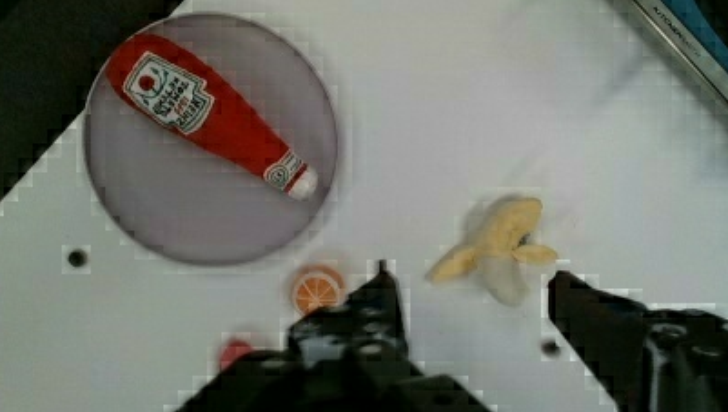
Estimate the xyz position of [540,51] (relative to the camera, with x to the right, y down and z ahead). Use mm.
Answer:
(183, -161, 580)

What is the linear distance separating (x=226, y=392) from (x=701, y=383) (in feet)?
0.279

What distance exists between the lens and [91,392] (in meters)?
0.578

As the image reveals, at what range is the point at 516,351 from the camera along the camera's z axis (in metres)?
0.577

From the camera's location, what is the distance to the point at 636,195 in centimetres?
58.1

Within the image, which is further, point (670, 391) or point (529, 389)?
point (529, 389)

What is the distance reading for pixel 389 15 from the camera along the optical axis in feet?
1.910

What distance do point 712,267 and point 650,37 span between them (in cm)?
24.9

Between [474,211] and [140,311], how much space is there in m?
0.358

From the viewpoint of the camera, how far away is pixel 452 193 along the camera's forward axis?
578 millimetres

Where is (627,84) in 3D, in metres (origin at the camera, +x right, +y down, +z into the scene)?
(0.274, -0.127, 0.581)

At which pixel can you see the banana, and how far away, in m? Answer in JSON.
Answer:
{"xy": [496, 247], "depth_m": 0.576}

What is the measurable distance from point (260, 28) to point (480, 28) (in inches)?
9.00

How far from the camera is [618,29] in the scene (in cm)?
58.3

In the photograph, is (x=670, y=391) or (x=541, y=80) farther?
(x=541, y=80)

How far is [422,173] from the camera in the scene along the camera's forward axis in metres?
0.578

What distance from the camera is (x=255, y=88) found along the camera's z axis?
0.576 meters
